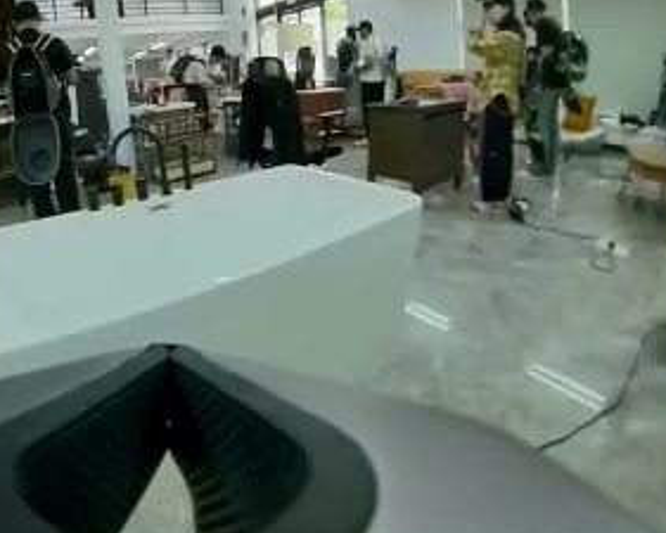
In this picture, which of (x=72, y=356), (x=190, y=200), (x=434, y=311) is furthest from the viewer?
(x=434, y=311)

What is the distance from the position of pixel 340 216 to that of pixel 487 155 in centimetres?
185.8

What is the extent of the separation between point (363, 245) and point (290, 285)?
274 mm

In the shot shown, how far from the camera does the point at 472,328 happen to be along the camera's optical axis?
1.608 metres

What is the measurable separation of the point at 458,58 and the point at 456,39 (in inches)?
10.29

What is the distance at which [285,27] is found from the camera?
419.1 cm

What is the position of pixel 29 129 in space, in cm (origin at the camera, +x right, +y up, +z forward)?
(-162.4, 71.7, 137.3)

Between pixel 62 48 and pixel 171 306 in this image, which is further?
pixel 62 48

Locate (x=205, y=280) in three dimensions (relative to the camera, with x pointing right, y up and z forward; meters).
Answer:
(-0.265, -0.038, 0.747)

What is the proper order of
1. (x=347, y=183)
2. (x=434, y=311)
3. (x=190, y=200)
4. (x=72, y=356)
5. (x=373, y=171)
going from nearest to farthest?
1. (x=72, y=356)
2. (x=190, y=200)
3. (x=347, y=183)
4. (x=434, y=311)
5. (x=373, y=171)

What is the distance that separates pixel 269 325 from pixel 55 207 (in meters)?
1.888

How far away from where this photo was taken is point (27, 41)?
1.216 m

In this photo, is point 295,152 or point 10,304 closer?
point 10,304

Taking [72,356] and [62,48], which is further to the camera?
[62,48]

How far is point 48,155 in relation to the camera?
1.484m

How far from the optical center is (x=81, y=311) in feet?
1.942

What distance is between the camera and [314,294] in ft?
3.224

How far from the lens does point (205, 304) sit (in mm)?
728

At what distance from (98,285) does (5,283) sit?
0.833 feet

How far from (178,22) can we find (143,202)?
4.352 metres

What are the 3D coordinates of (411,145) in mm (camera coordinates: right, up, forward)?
(567, 793, 2515)

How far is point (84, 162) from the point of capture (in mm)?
2657

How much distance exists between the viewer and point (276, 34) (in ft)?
14.228
